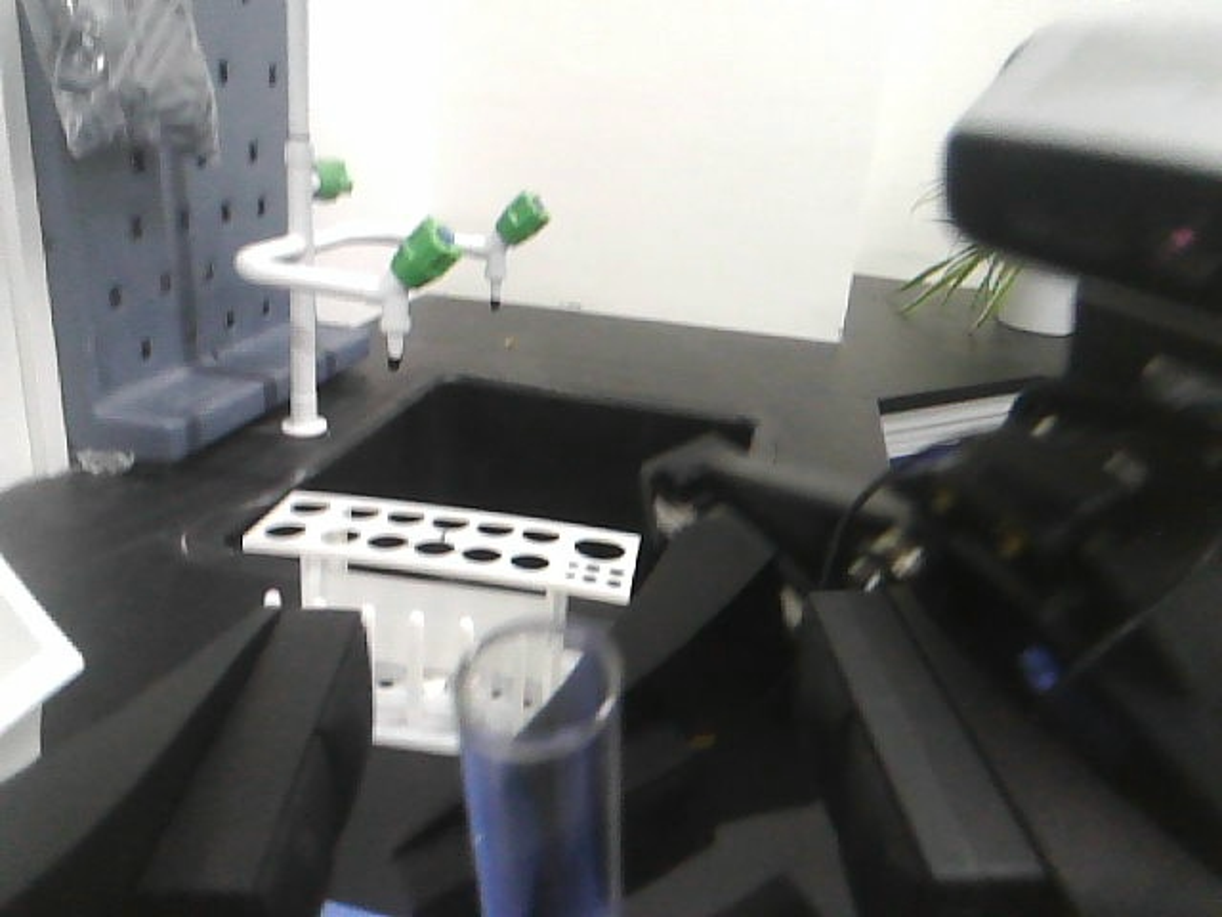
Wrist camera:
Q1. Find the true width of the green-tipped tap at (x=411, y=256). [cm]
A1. 3.9 centimeters

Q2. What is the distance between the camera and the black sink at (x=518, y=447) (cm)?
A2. 116.8 centimeters

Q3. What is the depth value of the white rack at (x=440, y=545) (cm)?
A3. 54.8 centimeters

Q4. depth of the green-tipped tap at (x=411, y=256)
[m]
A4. 0.740 meters

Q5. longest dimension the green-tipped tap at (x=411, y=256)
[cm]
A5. 5.6 centimeters

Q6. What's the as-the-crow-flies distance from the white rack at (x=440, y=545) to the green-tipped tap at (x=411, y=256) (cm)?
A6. 28.3 centimeters

